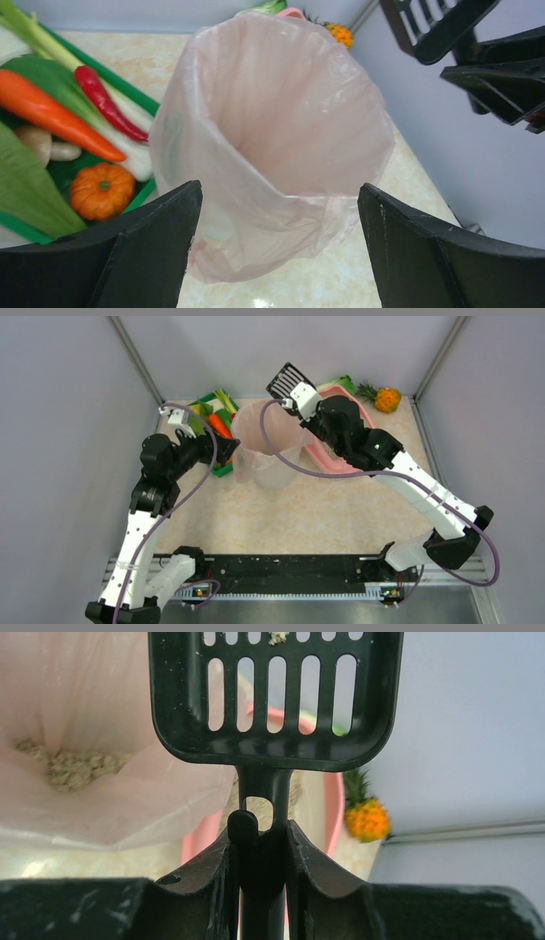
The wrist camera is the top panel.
The left/right gap between the gripper fingers and the bin at 276,128 measures 0.1 cm to the left.
Counting only the direction the gripper points, the bin at 276,128 is ahead of the jaw tips by 21.1 cm.
